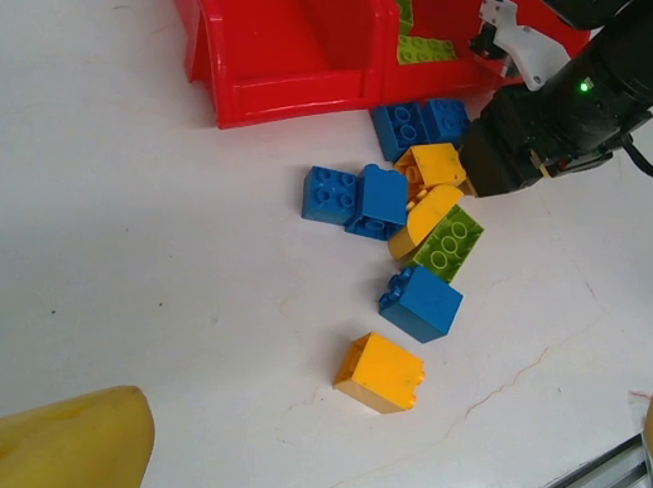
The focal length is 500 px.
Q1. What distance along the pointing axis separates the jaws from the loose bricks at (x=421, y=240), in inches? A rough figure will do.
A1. Approx. 9 in.

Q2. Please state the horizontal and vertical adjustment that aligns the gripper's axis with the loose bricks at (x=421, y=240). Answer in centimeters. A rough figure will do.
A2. It's 2 cm right and 8 cm down.

